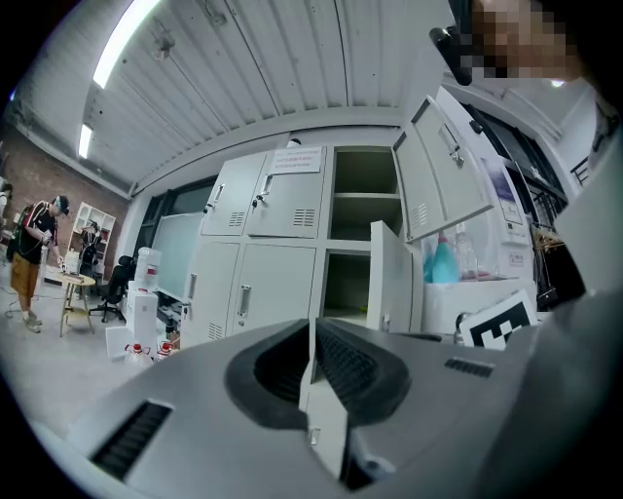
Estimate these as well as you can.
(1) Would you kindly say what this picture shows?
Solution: It shows a wide-angle view past a gripper towards grey metal lockers, some open and some closed, in an indoor workspace.
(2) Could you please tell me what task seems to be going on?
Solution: Possibly opening or closing locker doors.
(3) Point (239, 329) to point (390, 130), how far in cm? Format: JSON
Solution: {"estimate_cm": 183}
(4) Which is further off, point (198, 142) or point (264, 319)? Format: JSON
Solution: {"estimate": "point (198, 142)"}
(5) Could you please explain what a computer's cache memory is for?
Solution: It keeps frequently used data close to the processor so it can be reached more quickly.
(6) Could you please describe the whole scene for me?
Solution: A gripper with dark pads is in front of a bank of light grey metal lockers, two of which have their doors open. On the left, a person in a cap stands near a small round wooden table, with an office chair and a water dispenser nearby. The room has a white corrugated ceiling with strip lights and a brick wall in the background.
